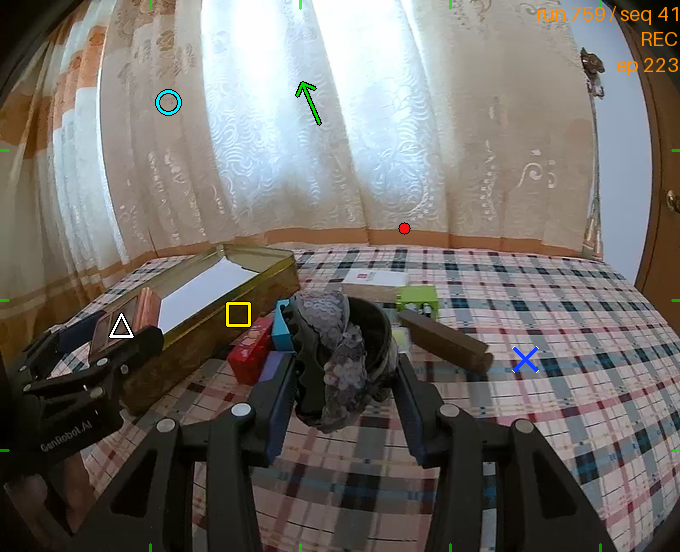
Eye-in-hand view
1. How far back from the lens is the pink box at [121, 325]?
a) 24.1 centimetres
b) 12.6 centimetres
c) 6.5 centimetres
b) 12.6 centimetres
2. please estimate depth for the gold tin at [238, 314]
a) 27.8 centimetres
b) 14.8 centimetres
a) 27.8 centimetres
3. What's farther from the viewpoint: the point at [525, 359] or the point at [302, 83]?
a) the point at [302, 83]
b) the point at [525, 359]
a) the point at [302, 83]
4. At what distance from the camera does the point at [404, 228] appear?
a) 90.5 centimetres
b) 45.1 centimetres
b) 45.1 centimetres
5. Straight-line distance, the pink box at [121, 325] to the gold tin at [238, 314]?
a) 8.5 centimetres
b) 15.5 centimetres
b) 15.5 centimetres
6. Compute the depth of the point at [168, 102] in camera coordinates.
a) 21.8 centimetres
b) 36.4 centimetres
b) 36.4 centimetres
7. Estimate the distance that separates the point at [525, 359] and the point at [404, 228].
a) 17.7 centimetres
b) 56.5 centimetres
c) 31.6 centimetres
c) 31.6 centimetres
